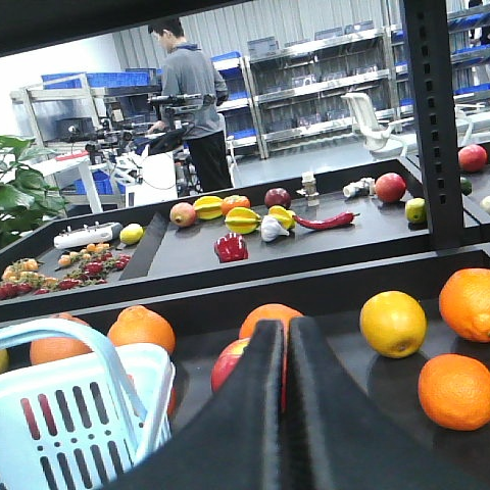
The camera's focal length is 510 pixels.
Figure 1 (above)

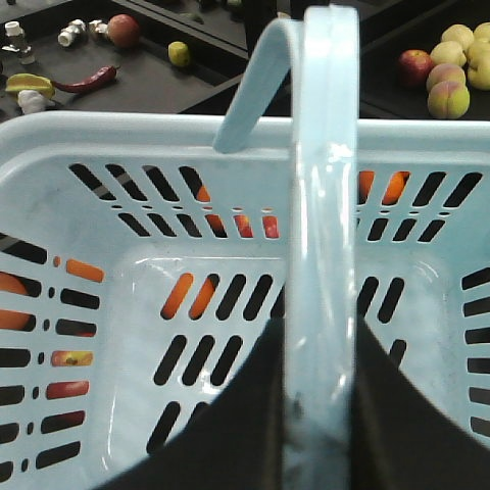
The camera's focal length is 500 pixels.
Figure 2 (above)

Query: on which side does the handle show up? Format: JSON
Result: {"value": "right"}
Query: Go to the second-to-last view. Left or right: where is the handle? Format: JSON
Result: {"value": "left"}
